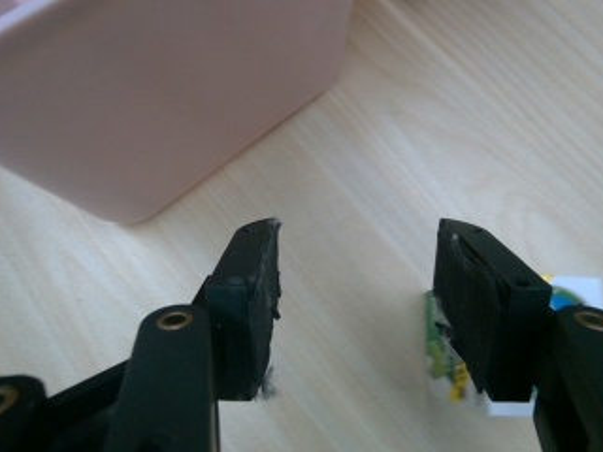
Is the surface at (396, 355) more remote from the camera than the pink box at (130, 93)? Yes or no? Yes.
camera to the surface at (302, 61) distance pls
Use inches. Approx. 6.9 inches.
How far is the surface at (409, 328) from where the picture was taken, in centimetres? Approx. 19.0 centimetres.
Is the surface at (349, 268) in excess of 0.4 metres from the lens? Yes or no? No.
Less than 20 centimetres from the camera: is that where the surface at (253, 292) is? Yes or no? Yes.
